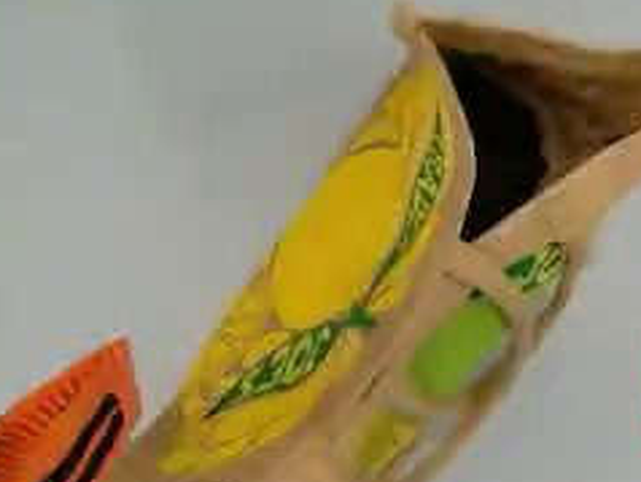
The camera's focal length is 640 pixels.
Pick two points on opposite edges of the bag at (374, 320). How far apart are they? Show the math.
Physical size: about 24.1 cm
Edges: (281, 239), (484, 416)
Apparent size = sqrt((484 - 281)^2 + (416 - 239)^2) = 269 px
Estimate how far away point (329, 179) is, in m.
0.618
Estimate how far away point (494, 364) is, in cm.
55.0
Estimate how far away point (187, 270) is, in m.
0.652
